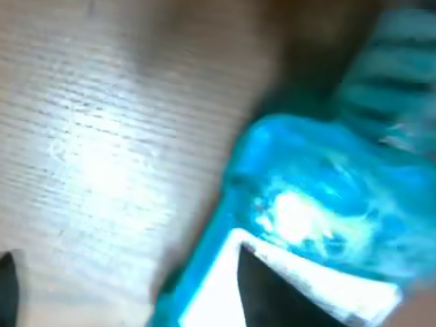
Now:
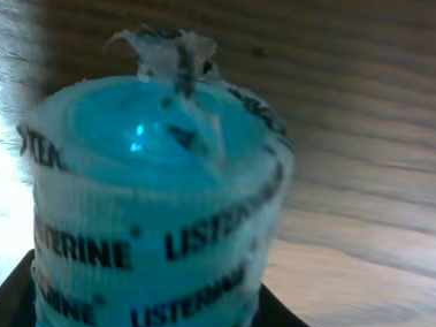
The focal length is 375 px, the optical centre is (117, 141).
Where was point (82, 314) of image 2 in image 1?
moved
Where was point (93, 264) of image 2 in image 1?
moved
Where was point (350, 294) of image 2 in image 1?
out of view
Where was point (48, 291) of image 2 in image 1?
on the gripper
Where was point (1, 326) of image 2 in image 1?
on the gripper
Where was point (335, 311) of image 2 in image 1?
out of view
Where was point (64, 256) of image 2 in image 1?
moved
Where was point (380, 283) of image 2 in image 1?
out of view
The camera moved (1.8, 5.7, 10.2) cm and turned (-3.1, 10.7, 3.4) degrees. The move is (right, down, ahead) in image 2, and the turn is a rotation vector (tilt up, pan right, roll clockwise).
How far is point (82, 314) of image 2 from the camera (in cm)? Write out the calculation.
Match in image 1: it moved, so can't triangulate
Depth ≈ 5.9 cm
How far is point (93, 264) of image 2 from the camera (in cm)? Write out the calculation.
Match in image 1: it moved, so can't triangulate
Depth ≈ 5.8 cm
